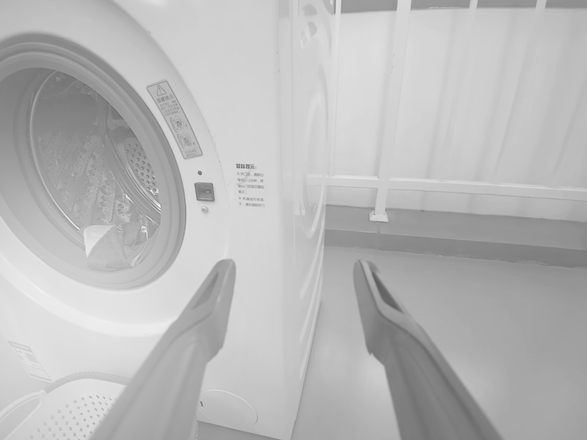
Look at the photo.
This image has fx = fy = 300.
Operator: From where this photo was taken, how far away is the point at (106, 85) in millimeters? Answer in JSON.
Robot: {"value_mm": 328}
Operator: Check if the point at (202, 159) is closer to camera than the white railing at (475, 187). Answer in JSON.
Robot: {"value": true}
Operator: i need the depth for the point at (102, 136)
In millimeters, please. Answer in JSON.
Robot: {"value_mm": 750}
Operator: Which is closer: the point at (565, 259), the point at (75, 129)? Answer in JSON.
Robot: {"value": "point at (75, 129)"}
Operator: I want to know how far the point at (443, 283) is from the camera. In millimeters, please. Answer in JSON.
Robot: {"value_mm": 999}
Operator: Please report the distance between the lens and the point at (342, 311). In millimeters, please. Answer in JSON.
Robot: {"value_mm": 862}
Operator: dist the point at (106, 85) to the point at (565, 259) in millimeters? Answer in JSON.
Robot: {"value_mm": 1432}
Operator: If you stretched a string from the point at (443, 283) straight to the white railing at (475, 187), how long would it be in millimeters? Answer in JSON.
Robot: {"value_mm": 448}
